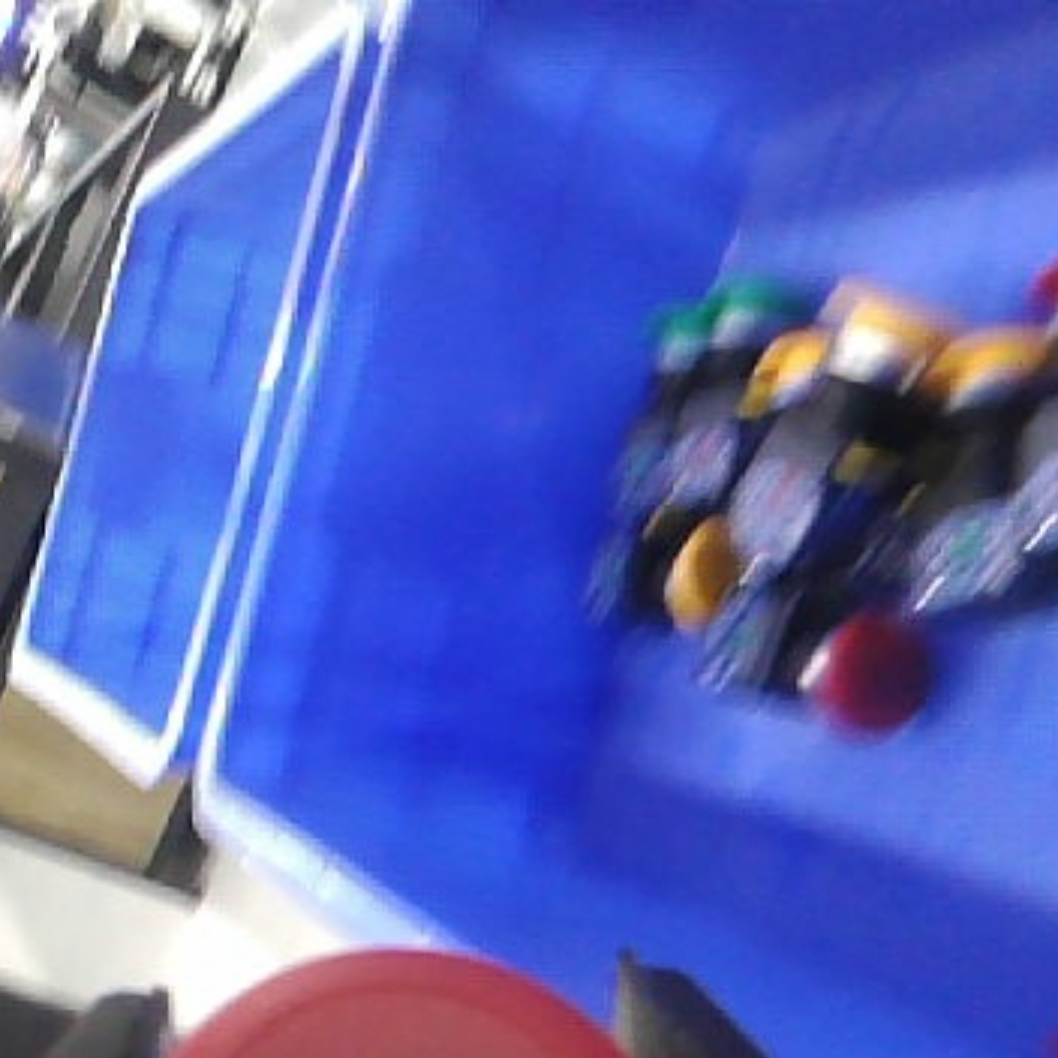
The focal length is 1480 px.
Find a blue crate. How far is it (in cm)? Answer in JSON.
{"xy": [154, 512], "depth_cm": 100.6}
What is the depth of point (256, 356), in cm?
100.7
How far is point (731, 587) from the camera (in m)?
0.512
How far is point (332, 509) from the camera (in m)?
0.554
